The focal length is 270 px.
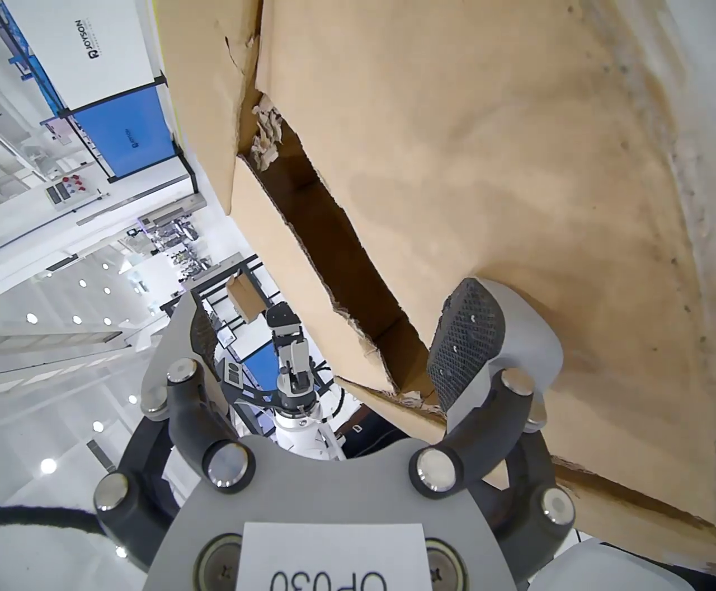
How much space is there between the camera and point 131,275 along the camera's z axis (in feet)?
15.344

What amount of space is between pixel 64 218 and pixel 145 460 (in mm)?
4331

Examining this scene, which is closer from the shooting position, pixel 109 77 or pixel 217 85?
pixel 217 85

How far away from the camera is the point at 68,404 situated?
11.306 feet

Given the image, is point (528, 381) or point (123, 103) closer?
point (528, 381)

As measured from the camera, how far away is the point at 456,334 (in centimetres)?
9.2

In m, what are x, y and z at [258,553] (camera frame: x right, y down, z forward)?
(-0.015, 0.048, 0.043)

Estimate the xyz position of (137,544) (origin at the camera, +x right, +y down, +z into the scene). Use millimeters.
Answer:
(-46, 60, 53)

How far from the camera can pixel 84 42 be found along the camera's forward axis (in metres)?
2.013

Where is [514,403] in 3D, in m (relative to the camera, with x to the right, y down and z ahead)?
(0.046, 0.033, 0.067)

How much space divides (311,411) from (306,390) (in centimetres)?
5.4

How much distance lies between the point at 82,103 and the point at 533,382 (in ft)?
13.069

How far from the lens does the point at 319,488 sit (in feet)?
0.177

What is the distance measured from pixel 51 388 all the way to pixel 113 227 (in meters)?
2.425

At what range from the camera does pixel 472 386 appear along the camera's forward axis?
7.7 cm

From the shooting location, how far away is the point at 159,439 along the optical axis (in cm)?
7.4

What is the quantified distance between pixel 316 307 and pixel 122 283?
19.408 feet

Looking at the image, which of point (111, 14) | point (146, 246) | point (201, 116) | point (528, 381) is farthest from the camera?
point (146, 246)

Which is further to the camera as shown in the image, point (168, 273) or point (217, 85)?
point (168, 273)

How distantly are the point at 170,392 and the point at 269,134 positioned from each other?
0.159 meters

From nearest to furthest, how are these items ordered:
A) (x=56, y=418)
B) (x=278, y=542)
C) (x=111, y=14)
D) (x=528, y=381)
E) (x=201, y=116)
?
(x=278, y=542)
(x=528, y=381)
(x=201, y=116)
(x=111, y=14)
(x=56, y=418)

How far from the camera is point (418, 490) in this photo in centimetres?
5.3

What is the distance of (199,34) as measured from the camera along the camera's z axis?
0.129 m
